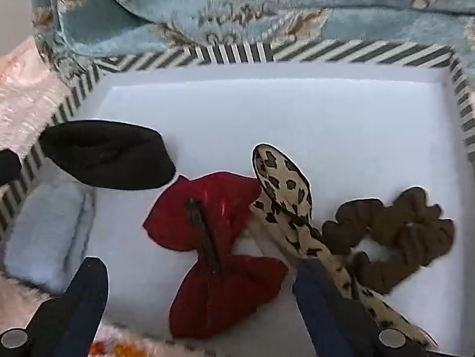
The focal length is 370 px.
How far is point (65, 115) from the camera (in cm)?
32.8
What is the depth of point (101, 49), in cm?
41.1
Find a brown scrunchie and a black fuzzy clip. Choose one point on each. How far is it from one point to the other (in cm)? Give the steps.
Brown scrunchie: pixel (395, 232), depth ≈ 16.9 cm
Black fuzzy clip: pixel (107, 155), depth ≈ 25.5 cm
Difference across the image ≈ 17.2 cm
Depth difference = 25.5 - 16.9 = 8.6 cm
Total distance = √(difference across the image² + depth difference²) = √(17.2² + 8.6²) = 19.2 cm
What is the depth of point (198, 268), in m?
0.202
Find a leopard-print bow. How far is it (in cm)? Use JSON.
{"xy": [288, 197], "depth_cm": 18.4}
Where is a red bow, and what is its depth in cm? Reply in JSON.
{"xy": [217, 256], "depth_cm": 19.9}
